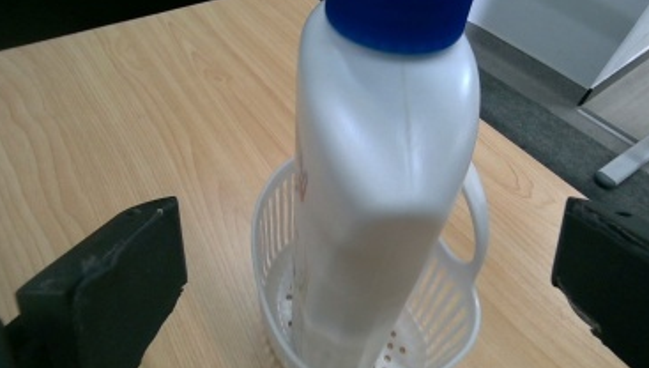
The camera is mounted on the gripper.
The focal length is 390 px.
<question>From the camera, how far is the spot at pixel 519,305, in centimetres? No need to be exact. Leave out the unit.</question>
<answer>28</answer>
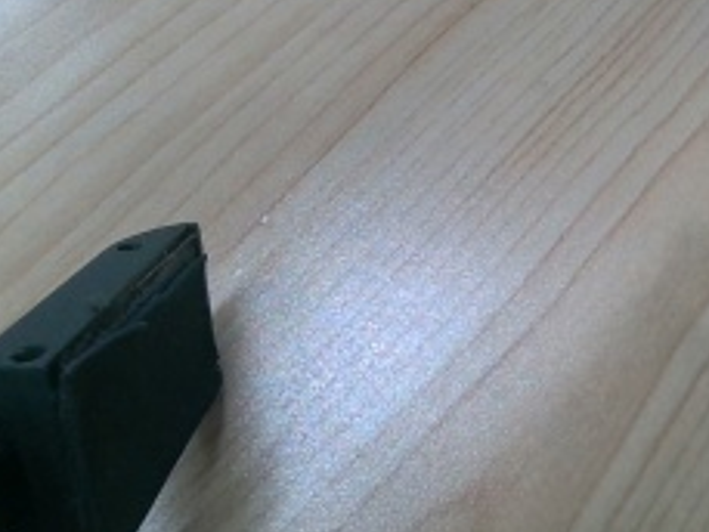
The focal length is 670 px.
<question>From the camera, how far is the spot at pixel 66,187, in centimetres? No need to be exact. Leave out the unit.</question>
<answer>12</answer>
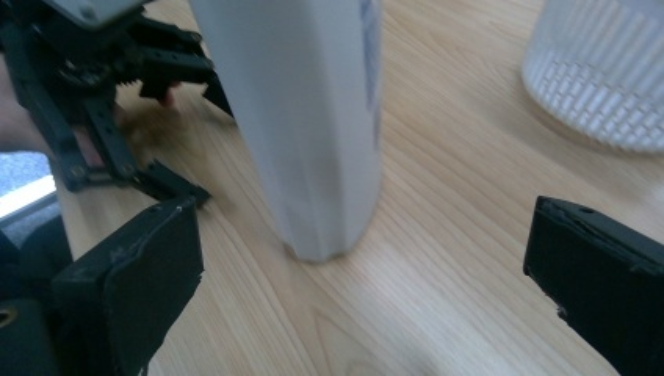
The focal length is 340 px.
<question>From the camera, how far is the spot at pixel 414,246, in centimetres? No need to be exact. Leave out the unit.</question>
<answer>19</answer>
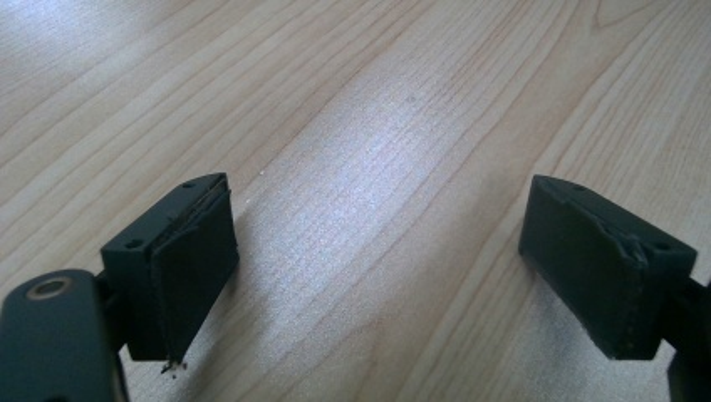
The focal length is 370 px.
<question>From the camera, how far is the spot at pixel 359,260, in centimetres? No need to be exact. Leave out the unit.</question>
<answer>10</answer>
